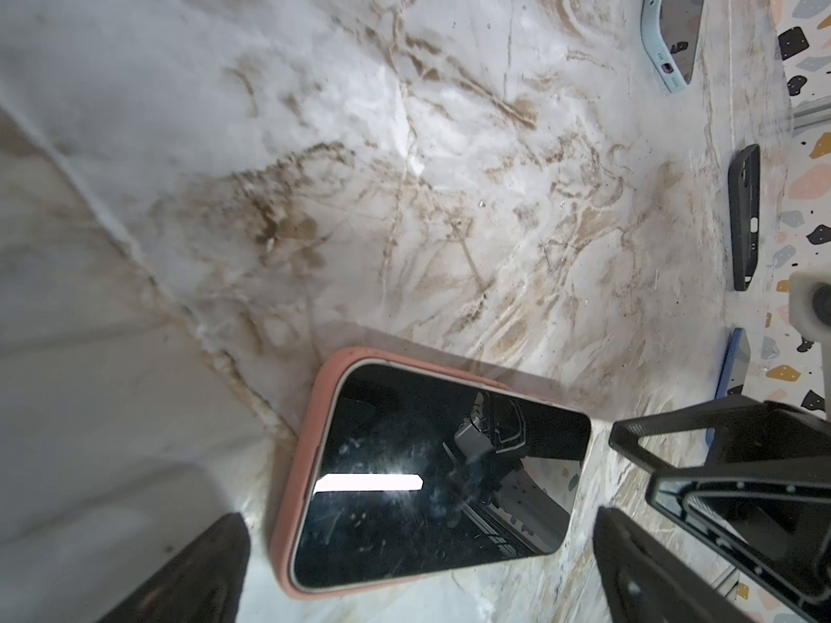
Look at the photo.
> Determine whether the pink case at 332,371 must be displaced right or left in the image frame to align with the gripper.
right
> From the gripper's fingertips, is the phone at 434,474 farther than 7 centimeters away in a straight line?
No.
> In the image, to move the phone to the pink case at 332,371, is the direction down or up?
up
